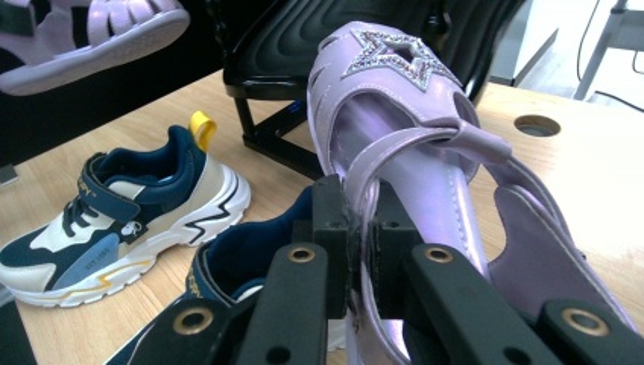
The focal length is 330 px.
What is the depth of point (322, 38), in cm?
34.9
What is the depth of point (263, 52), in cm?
37.5
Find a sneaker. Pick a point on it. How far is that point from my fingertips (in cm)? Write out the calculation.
Where the fingertips would meet: pixel (347, 207), depth ≈ 11.2 cm
Sneaker: pixel (161, 196), depth ≈ 27.8 cm
Ahead = object depth - fingertip depth = 27.8 - 11.2 = 16.6 cm
Right of the fingertips ≈ -14.3 cm
Down from the fingertips ≈ 0.4 cm
Total distance = √(ahead² + right² + down²) = √(16.6² + (-14.3)² + 0.4²) = 21.9 cm
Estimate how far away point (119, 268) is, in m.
0.29
